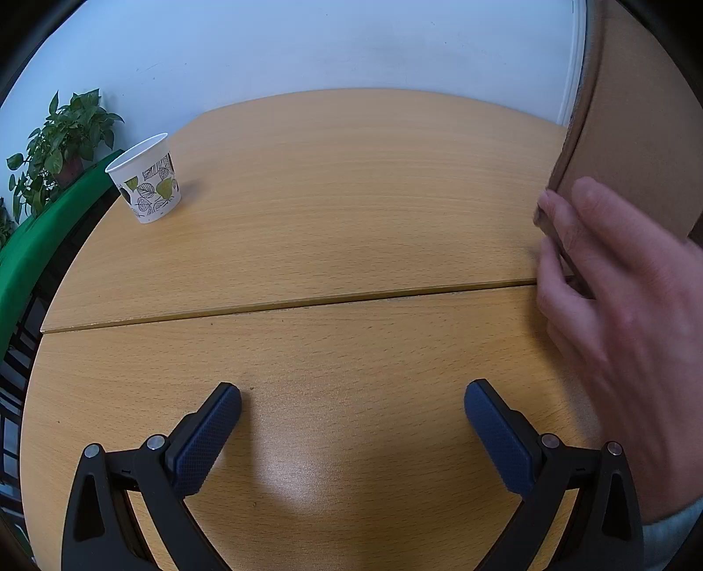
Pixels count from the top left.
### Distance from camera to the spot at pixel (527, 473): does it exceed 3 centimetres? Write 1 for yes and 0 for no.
1

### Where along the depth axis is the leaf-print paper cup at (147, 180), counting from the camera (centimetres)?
about 16.8 centimetres

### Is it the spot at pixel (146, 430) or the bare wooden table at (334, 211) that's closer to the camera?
the spot at pixel (146, 430)

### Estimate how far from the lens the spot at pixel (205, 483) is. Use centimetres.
about 8.4 centimetres

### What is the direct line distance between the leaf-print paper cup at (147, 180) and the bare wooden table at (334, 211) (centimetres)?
about 17.2 centimetres

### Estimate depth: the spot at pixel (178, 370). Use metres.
about 0.116 metres

